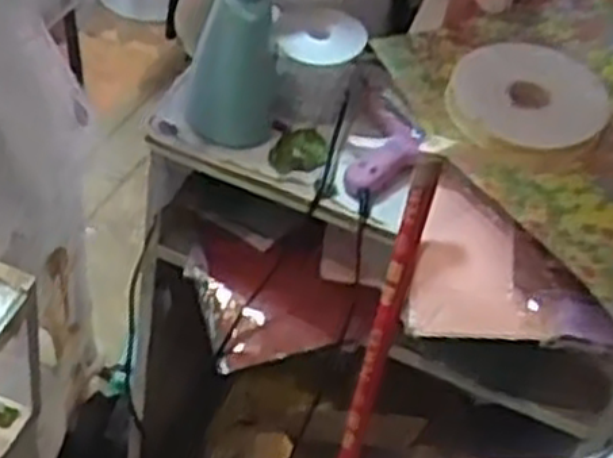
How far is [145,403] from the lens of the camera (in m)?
1.358

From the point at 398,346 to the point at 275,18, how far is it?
14.19 inches

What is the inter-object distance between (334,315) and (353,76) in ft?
0.811

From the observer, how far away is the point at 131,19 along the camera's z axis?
8.867 feet

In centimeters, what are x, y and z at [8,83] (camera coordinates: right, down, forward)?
(-32.2, -15.9, 107.9)

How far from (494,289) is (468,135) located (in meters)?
0.154

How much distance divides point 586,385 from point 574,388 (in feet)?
0.045

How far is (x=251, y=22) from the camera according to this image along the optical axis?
3.185 feet

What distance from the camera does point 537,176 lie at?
0.983 meters

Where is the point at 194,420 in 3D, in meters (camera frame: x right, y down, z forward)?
(-0.156, 0.270, 1.399)

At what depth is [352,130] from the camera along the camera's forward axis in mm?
1019

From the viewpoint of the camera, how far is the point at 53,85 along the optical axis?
3.769ft

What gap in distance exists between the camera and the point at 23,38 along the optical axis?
1036 millimetres

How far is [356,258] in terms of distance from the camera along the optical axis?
1.084 m

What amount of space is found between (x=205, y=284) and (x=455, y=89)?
327 mm

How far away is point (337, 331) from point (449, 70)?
11.20 inches

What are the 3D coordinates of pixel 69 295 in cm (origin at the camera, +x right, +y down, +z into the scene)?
(-32.7, 9.0, 137.1)

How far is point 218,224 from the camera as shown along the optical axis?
1.159 meters
